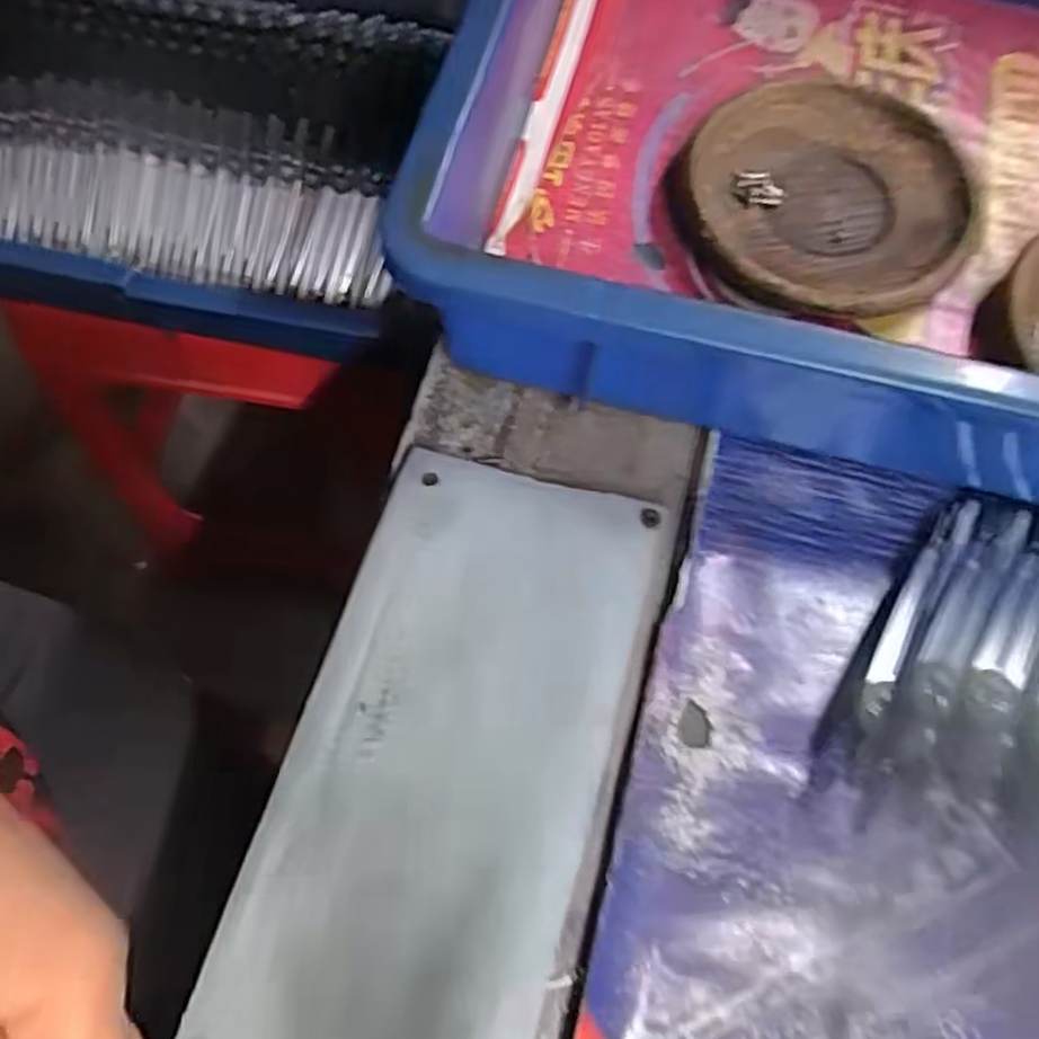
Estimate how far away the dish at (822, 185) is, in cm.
33.1
